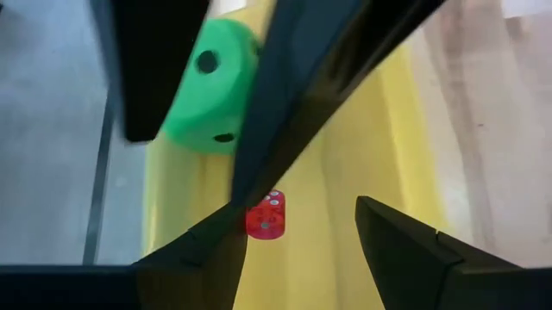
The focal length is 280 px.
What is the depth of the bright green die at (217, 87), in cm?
20.7
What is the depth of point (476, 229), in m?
0.189
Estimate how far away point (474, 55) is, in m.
0.214
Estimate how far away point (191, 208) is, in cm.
25.7
